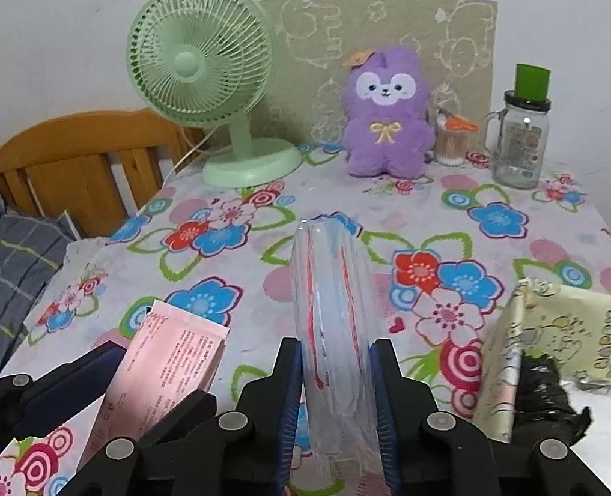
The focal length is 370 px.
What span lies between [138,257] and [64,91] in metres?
0.64

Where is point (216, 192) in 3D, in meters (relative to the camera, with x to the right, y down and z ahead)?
(-0.139, -0.087, 0.564)

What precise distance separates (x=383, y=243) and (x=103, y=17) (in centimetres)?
75.9

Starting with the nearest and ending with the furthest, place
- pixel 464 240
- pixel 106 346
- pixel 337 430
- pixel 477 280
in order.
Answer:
pixel 337 430 < pixel 106 346 < pixel 477 280 < pixel 464 240

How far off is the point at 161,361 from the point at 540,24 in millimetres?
680

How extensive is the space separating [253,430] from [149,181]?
0.83m

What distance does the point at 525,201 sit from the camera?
459 mm

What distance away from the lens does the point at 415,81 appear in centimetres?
51.2

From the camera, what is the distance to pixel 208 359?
134mm

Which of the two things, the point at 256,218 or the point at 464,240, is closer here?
the point at 464,240

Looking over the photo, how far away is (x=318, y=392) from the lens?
4.47 inches

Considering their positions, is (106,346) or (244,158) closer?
(106,346)

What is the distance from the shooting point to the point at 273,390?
0.09m

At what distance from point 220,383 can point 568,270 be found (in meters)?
0.38

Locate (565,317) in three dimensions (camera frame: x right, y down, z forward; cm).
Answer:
(16.6, 4.5, 19.3)

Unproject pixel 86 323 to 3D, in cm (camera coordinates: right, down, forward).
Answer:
(-24.7, 8.2, 35.8)

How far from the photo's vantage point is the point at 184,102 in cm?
45.9

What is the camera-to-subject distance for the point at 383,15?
0.52 metres

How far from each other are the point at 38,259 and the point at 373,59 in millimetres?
901

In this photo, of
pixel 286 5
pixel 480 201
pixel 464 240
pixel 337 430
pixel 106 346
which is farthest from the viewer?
pixel 286 5

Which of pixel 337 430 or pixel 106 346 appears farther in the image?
pixel 106 346

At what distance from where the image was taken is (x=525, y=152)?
448 mm

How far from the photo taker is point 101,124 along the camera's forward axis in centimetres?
73.4
